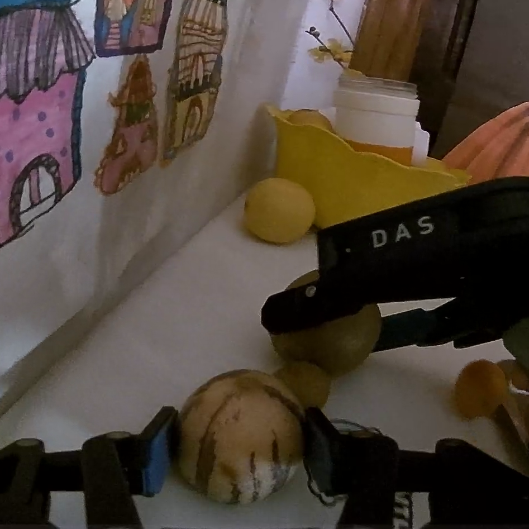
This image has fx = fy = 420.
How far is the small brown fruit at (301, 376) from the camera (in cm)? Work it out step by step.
Real span ~ 2.7 cm
Edge pixels: (286, 361), (326, 401)
Span in the image = sqrt((326 - 286)**2 + (401 - 361)**2) = 57 px
Distance = focal length * real span / span in the image = 420 * 2.7 / 57 = 19.9 cm
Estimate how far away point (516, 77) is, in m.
0.517
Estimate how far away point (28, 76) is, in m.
0.096
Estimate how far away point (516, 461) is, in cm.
19.5
